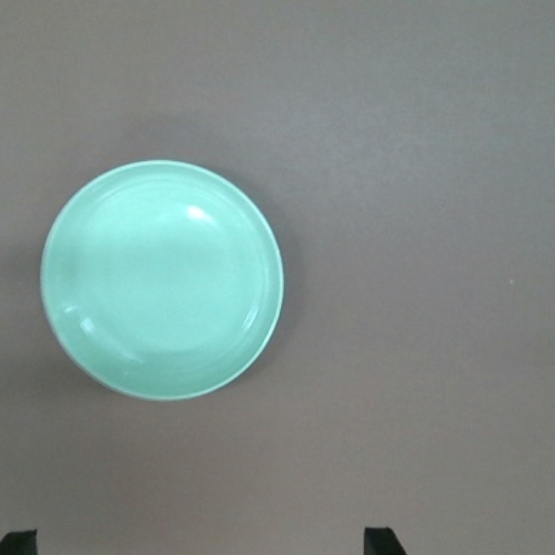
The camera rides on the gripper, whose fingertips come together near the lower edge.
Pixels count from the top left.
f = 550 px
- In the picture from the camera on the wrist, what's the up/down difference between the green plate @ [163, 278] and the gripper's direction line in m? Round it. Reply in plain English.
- A correction of 0.07 m up.
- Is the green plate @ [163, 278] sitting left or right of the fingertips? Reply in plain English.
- Left.
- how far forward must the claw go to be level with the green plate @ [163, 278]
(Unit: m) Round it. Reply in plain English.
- Close to 0.32 m.
